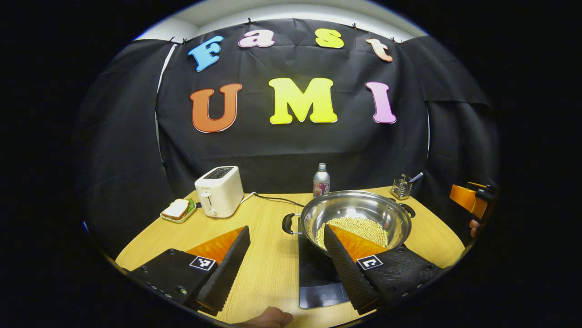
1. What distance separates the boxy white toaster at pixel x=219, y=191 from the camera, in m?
0.433
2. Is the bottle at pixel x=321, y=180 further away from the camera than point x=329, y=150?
nope
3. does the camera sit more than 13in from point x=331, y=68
yep
